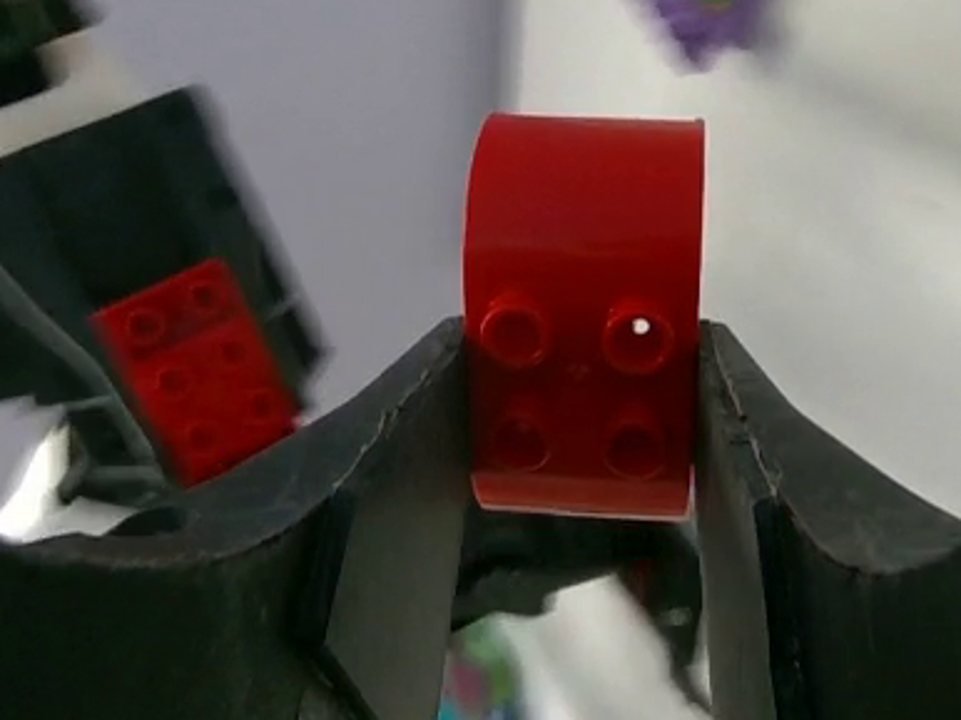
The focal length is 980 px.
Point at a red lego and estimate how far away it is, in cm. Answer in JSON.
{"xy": [586, 208], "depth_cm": 13.2}
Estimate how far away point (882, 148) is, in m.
0.401
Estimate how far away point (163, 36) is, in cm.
67.7
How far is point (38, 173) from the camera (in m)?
0.278
